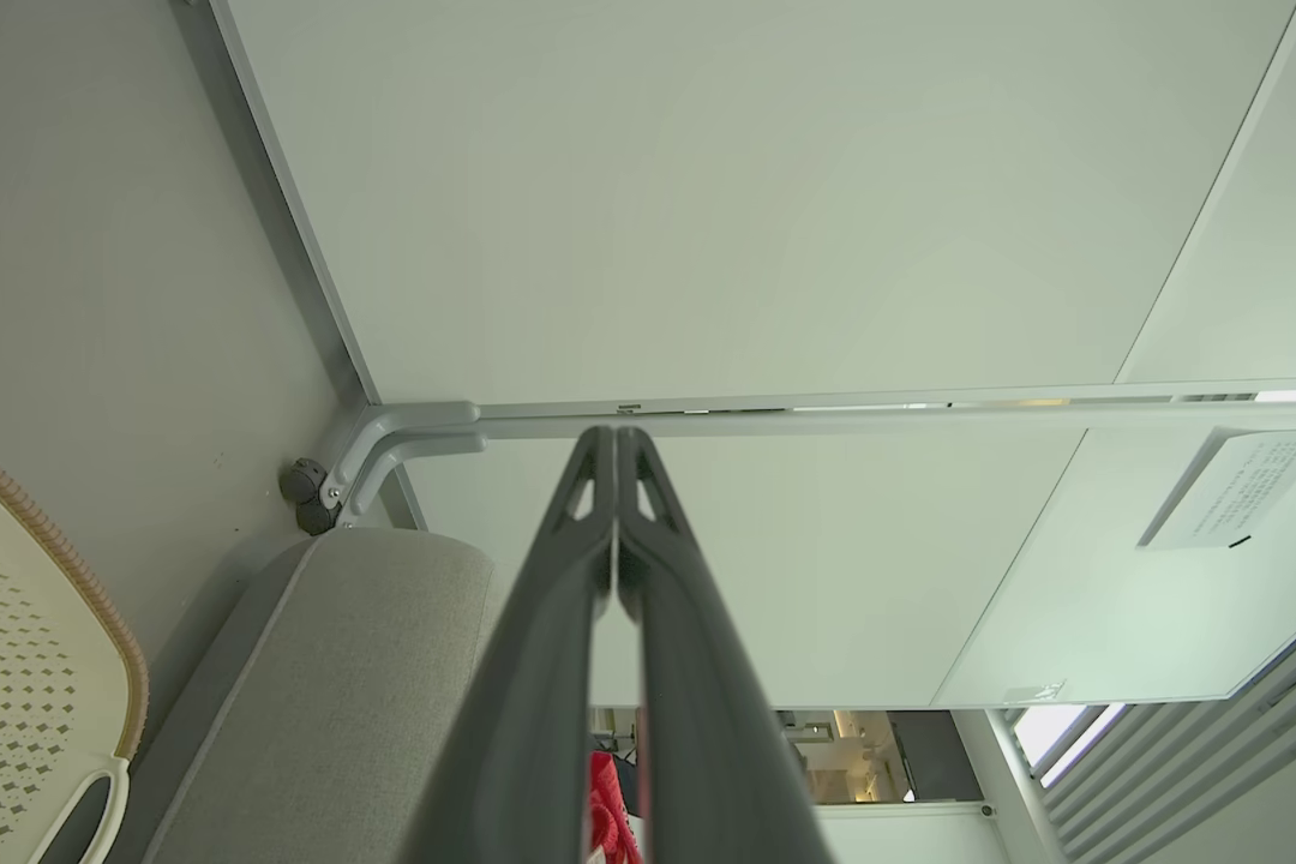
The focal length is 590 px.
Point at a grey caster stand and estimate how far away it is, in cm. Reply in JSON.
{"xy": [396, 433], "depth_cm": 97.9}
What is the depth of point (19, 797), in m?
0.364
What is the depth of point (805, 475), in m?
1.011
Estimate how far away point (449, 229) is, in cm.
77.3
